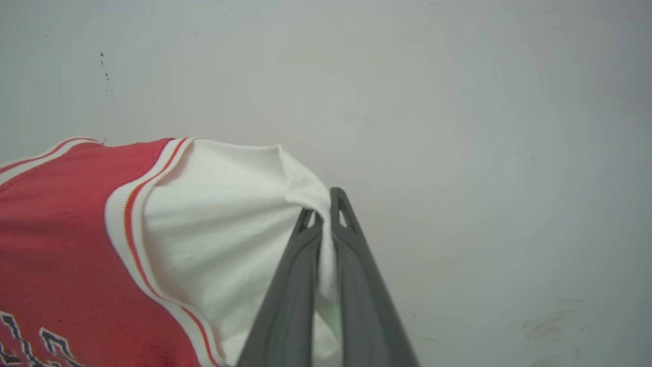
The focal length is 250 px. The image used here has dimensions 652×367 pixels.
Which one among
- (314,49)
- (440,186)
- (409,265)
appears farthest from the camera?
(409,265)

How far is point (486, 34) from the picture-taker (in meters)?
0.28

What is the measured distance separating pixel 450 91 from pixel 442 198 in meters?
0.14

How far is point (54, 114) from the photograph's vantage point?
1.166 ft

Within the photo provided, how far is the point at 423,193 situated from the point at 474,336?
28.2cm

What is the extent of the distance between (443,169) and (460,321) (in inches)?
10.42

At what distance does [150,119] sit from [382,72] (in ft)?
1.02

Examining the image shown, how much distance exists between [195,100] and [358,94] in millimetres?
209

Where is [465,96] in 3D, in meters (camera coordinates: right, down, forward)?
(0.174, -0.105, 0.303)

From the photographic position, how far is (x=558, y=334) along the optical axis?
0.40 m

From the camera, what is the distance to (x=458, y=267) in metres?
0.37

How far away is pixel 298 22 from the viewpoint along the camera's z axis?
0.28 metres

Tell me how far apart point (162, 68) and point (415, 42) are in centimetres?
32.1

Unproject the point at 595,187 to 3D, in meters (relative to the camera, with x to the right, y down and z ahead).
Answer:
(0.364, 0.009, 0.316)

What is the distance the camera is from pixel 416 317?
403 millimetres

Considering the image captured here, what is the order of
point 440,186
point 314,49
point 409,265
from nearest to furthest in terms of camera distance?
point 314,49 → point 440,186 → point 409,265

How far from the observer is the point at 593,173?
30.8 centimetres

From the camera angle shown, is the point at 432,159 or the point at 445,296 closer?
the point at 432,159

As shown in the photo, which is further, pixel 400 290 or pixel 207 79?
pixel 400 290

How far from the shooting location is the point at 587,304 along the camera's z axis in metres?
0.37

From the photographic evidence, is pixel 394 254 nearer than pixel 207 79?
No

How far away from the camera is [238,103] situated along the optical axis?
0.32 meters

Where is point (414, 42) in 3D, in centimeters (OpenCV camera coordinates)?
(10.7, -16.6, 29.4)
